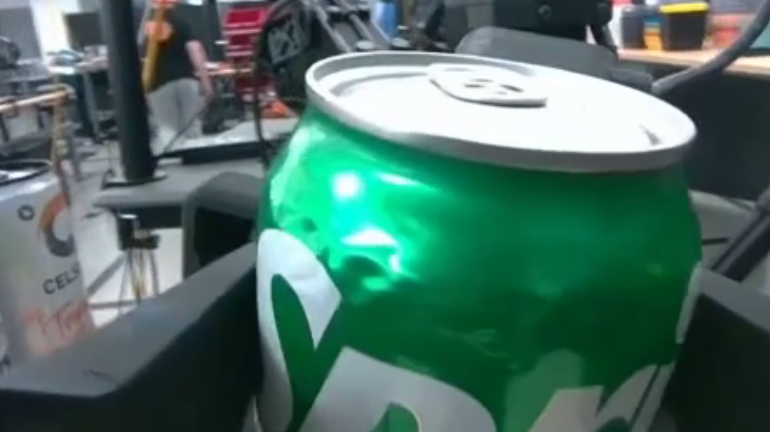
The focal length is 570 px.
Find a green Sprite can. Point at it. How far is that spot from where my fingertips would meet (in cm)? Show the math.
Where the fingertips would meet: at (452, 267), depth ≈ 11.0 cm
Green Sprite can: at (478, 256), depth ≈ 6.3 cm
Forward = object depth − fingertip depth = 6.3 − 11.0 = -4.7 cm
Right of the fingertips ≈ -0.1 cm
Down from the fingertips ≈ -0.9 cm
Total distance = √(forward² + right² + down²) = √((-4.7)² + (-0.1)² + (-0.9)²) = 4.8 cm
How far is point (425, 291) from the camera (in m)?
0.064
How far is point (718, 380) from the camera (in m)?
0.079
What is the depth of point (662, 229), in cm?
6.9
